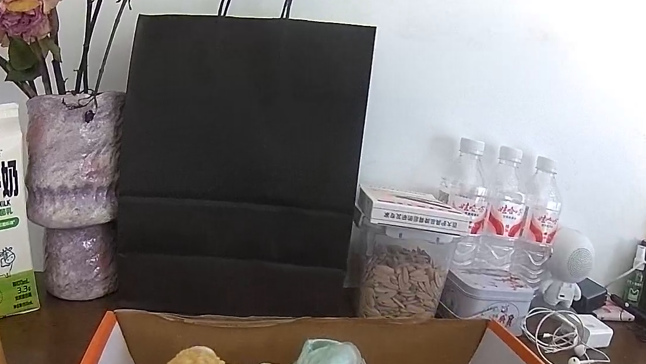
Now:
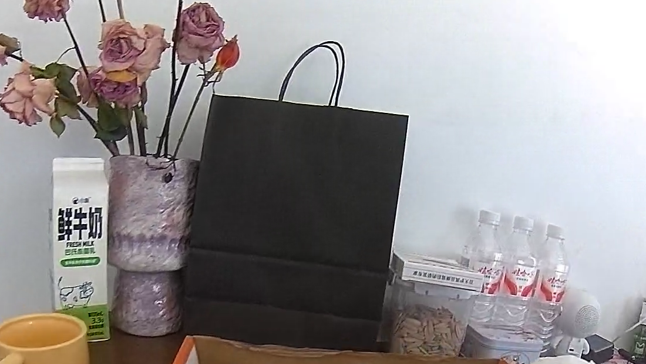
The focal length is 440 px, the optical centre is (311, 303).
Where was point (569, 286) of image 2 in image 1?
[561, 225]
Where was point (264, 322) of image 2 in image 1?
[210, 276]
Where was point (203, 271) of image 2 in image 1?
[136, 222]
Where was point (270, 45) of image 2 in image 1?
out of view
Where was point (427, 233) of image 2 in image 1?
[399, 165]
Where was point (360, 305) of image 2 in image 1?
[321, 251]
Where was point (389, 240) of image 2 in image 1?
[354, 173]
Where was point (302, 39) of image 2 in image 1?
out of view
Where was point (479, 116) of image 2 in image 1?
[459, 33]
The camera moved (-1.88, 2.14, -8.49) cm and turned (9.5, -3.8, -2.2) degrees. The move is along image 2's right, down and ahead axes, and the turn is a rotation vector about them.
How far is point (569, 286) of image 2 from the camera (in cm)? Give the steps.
Match in image 1: (561, 225)
Lens distortion: too large to triangulate
Estimated depth ~ 67.2 cm
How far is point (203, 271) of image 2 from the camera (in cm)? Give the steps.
Match in image 1: (136, 222)
Lens distortion: too large to triangulate
Estimated depth ~ 55.0 cm
